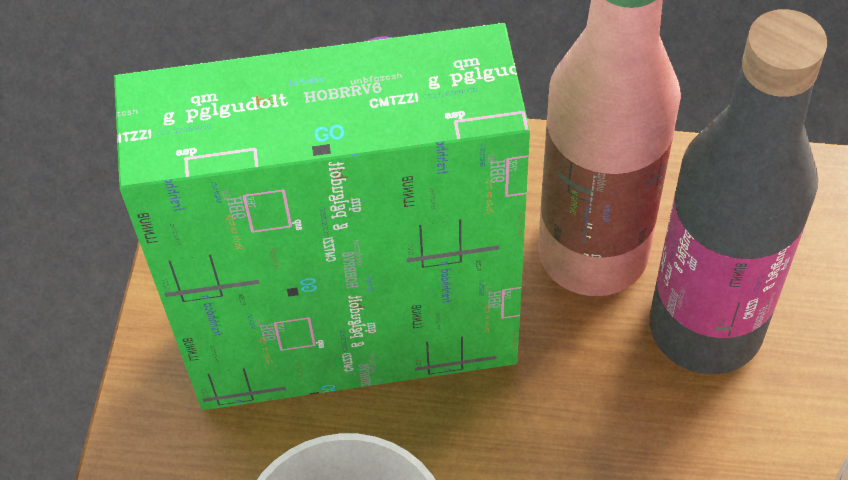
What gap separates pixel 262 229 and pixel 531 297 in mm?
208

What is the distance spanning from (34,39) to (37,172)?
0.738 feet

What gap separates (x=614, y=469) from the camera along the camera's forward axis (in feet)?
2.38

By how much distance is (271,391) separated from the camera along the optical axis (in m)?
0.74

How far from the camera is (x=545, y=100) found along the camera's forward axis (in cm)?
194.8

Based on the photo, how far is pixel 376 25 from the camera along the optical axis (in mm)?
2023

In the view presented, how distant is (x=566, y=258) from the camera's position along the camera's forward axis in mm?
754

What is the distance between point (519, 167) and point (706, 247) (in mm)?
107

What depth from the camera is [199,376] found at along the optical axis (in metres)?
0.72

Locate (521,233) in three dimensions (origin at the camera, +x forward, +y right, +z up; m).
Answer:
(0.647, 0.043, 0.003)

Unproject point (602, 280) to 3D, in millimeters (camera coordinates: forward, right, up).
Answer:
(762, 93, -21)

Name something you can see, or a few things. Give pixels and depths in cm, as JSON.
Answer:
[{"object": "bottle", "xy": [741, 204], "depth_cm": 62.5}]

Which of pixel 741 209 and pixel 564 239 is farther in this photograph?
pixel 564 239

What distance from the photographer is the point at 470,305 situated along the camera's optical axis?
69.6 centimetres

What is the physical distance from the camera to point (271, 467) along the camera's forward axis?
64.0 centimetres

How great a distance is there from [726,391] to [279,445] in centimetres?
22.7

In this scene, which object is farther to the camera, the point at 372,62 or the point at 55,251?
the point at 55,251

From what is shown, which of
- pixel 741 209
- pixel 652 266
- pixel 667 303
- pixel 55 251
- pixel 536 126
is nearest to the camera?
pixel 741 209
